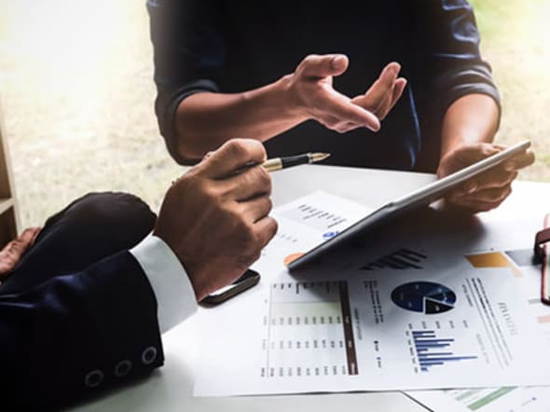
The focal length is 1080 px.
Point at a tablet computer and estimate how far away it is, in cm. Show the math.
Pixel: (407, 204)
Opposite edges: (288, 266), (529, 141)
Size in pixels = √((529 - 288)² + (266 - 141)²) = 271 px
Physical size ≈ 22.9 cm
Distance = focal length · physical size / size in pixels = 1080 · 22.9 / 271 = 91.3 cm
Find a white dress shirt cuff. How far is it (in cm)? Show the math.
Pixel: (166, 281)
Opposite edges: (148, 236), (182, 321)
Size in pixels = √((182 - 148)² + (321 - 236)²) = 92 px
Physical size ≈ 7.1 cm
Distance = focal length · physical size / size in pixels = 1080 · 7.1 / 92 = 83.3 cm
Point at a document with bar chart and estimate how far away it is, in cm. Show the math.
Pixel: (374, 336)
Opposite edges: (203, 341), (542, 338)
Size in pixels = √((542 - 203)² + (341 - 338)²) = 339 px
Physical size ≈ 27.3 cm
Distance = focal length · physical size / size in pixels = 1080 · 27.3 / 339 = 87.0 cm
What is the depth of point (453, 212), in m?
1.099
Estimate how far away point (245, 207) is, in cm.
88.8
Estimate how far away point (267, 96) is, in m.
1.259
